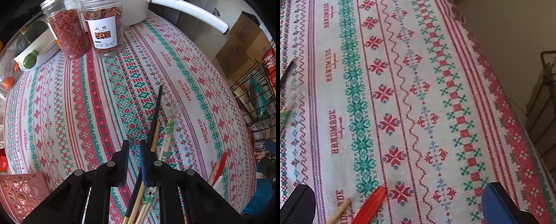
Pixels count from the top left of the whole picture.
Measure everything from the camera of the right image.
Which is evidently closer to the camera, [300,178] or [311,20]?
[300,178]

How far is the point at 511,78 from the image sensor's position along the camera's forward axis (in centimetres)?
55.9

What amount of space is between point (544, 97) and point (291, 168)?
0.340m

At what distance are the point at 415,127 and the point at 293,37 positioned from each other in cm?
18.3

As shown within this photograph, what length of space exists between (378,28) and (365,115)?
9.6cm

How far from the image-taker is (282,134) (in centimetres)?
22.4

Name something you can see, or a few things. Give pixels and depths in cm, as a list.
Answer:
- red spoon (362, 215): 18.6 cm

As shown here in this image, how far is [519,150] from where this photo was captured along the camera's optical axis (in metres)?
0.191

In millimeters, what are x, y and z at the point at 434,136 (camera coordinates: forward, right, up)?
(204, 13, -19)

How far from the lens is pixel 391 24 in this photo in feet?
0.842

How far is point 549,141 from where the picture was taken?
34.1cm

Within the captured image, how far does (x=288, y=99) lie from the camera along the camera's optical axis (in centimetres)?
23.8

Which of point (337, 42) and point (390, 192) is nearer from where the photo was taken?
point (390, 192)

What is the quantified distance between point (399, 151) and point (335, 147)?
0.057 m

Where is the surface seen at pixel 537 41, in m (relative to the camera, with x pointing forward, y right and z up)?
(0.588, 0.300, 0.175)

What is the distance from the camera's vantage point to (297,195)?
0.296 ft

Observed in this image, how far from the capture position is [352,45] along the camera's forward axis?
0.253 meters

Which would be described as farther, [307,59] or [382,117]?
[307,59]
